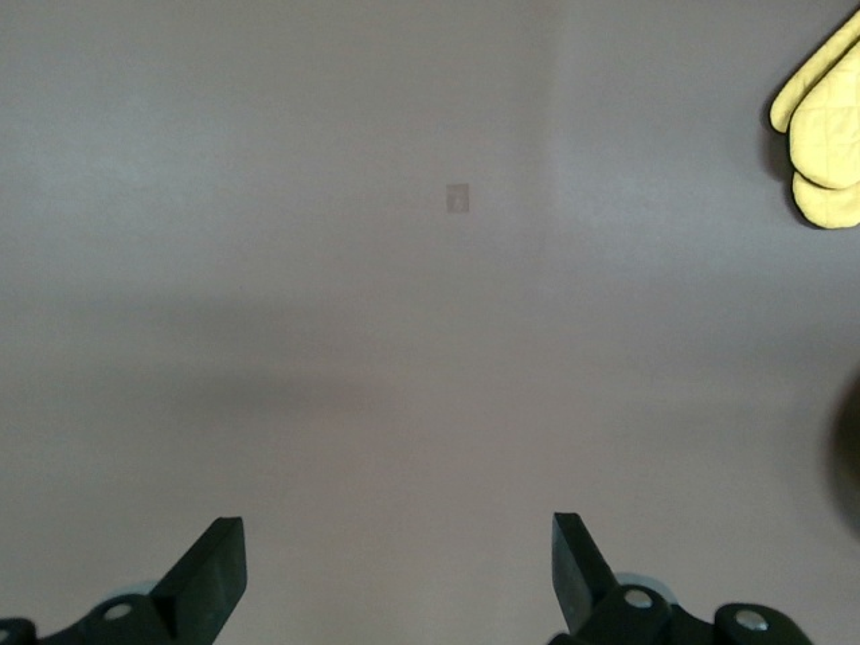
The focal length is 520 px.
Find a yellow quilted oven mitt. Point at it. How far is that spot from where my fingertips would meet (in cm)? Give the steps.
Where the fingertips would meet: at (401, 525), depth ~ 16.4 cm
Yellow quilted oven mitt: at (831, 208), depth ~ 52.7 cm
Ahead = object depth - fingertip depth = 52.7 - 16.4 = 36.3 cm
Right of the fingertips ~ 41.5 cm
Down from the fingertips ~ -18.4 cm
Total distance = sqrt(ahead**2 + right**2 + down**2) = sqrt(36.3**2 + 41.5**2 + (-18.4)**2) = 58.1 cm
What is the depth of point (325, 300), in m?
0.560
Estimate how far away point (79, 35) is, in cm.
51.7
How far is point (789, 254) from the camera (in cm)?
55.3
